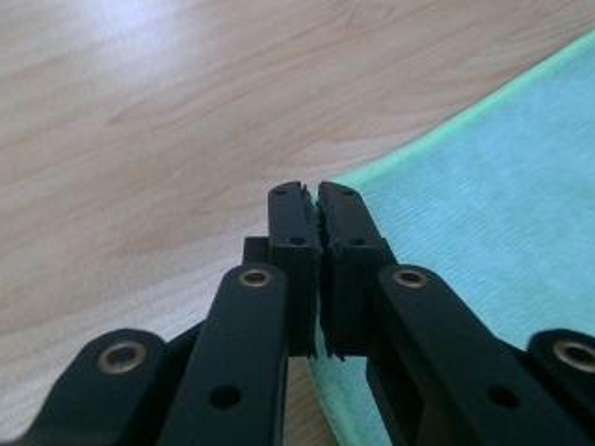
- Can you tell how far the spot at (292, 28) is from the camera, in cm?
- 20.0 centimetres, roughly.
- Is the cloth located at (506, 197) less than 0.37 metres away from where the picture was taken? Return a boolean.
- True
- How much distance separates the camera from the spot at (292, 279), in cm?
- 8.6 centimetres or so.
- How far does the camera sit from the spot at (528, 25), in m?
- Roughly 0.220 metres.
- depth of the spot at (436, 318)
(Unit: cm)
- It's 6.6 centimetres away.
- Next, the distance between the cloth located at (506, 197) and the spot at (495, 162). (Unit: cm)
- Around 1.7 centimetres.
